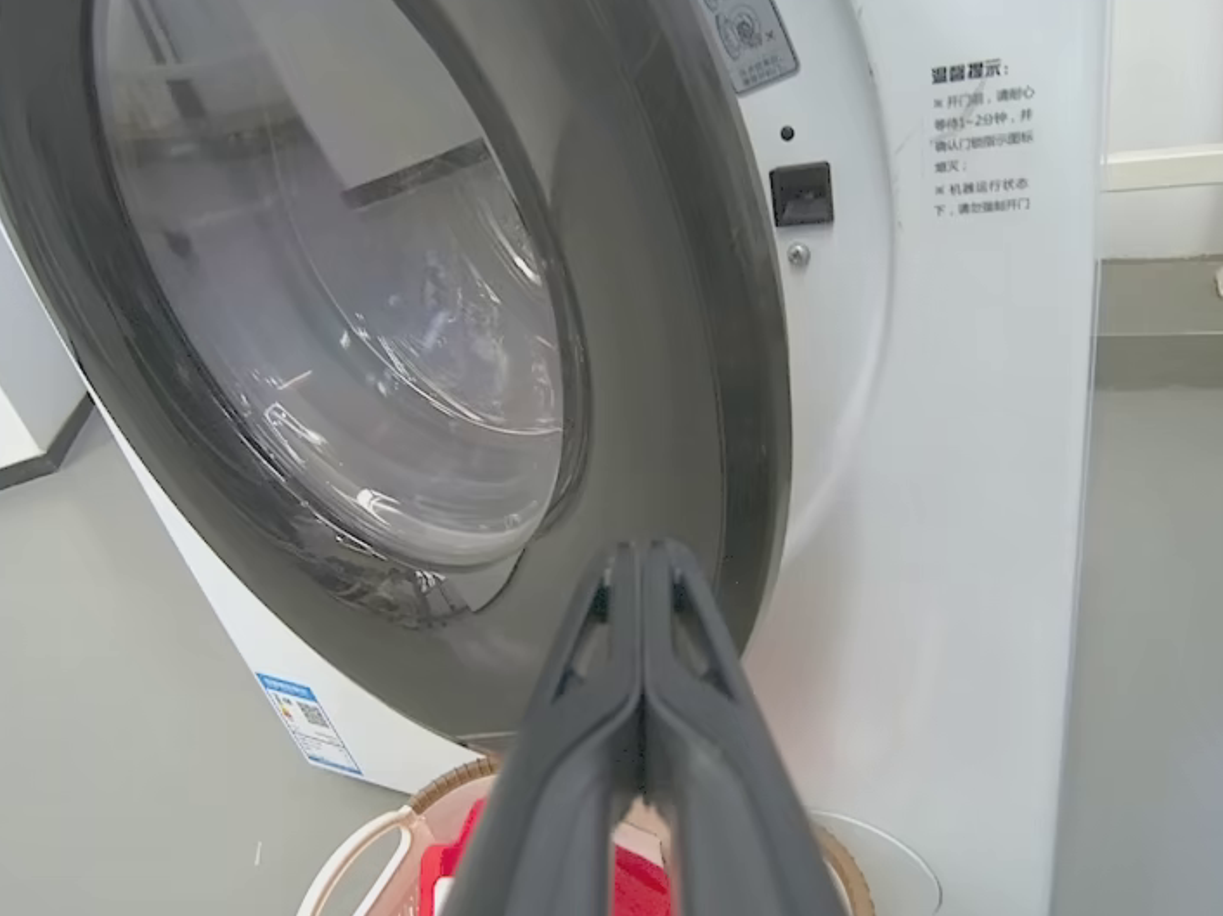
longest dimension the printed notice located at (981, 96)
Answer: 45 mm.
